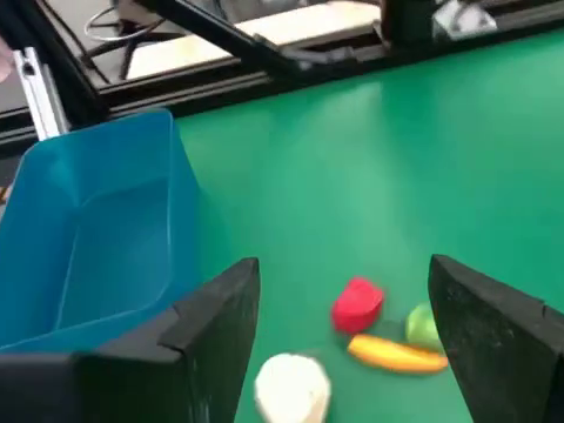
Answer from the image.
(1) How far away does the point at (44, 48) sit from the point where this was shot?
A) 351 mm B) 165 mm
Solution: A
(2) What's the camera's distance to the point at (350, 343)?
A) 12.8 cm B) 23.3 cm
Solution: B
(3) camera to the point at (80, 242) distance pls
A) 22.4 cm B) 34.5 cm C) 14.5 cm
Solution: B
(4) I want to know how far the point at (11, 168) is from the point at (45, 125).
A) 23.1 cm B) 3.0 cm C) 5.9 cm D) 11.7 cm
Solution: D
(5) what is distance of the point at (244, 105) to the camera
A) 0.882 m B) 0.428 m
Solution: B
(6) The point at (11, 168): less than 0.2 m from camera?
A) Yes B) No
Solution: B
